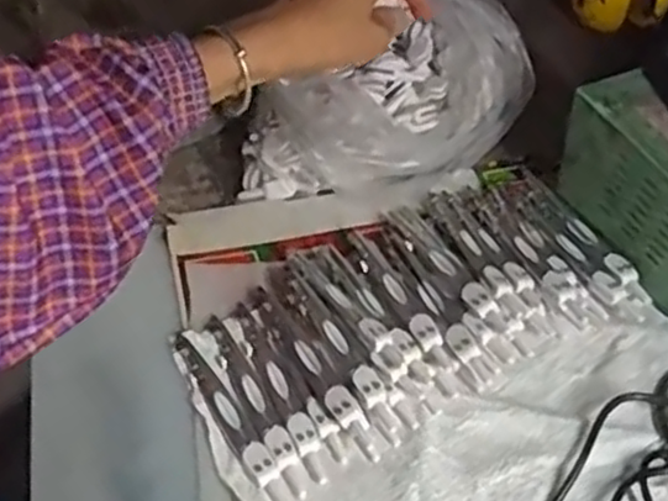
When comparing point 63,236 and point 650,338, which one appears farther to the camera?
point 650,338

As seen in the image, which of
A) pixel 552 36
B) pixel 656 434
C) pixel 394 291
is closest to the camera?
pixel 656 434

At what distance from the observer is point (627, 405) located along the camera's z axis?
0.495 m

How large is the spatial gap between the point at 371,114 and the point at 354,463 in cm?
22.6

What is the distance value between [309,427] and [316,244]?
0.475 feet

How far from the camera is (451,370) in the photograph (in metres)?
0.504

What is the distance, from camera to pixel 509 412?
19.47 inches

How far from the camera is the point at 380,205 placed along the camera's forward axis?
59.7cm

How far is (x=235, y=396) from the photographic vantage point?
1.625 ft

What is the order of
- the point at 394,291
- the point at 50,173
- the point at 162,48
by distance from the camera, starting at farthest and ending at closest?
the point at 394,291, the point at 162,48, the point at 50,173

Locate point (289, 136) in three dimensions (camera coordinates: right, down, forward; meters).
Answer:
(-0.031, -0.080, 0.581)

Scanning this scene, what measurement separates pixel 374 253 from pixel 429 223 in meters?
0.048

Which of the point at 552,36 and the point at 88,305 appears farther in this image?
the point at 552,36

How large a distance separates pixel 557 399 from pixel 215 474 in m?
0.207

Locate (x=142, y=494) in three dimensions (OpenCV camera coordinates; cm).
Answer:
(-10.4, 13.3, 46.1)

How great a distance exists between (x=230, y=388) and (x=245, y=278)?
0.279ft

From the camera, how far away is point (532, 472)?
474 millimetres

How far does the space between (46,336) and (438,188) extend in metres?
0.304

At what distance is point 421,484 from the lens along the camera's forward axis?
1.519 feet

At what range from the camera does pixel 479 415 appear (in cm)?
49.4

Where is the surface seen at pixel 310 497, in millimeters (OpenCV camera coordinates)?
(-13, 135, 459)

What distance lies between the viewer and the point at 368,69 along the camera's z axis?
22.52 inches

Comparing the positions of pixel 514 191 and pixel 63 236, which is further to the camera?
pixel 514 191
